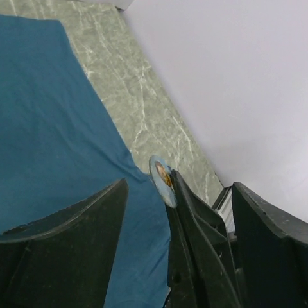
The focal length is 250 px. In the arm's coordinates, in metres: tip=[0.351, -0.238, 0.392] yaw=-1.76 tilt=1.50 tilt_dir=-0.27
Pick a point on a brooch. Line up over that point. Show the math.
Brooch: pixel (161, 180)
Going straight down, the gripper lands at: (0, 261)
Offset right in the image: about 0.013 m
Offset up in the image: about 0.020 m
Image right, in the arm's axes = (cos(yaw), sin(yaw)) = (cos(-1.76), sin(-1.76)) = (-0.188, -0.982)
Image up, in the arm's axes = (-sin(yaw), cos(yaw)) = (0.982, -0.188)
Move = offset right * image right + offset up * image up = 0.013 * (-0.188, -0.982) + 0.020 * (0.982, -0.188) = (0.017, -0.017) m
Target = tip + move = (0.351, -0.238) + (0.017, -0.017) = (0.368, -0.255) m
Distance to move = sqrt(0.017^2 + (-0.017)^2) = 0.024 m
Already lined up (within 0.02 m)? 0.024 >= 0.02, so no
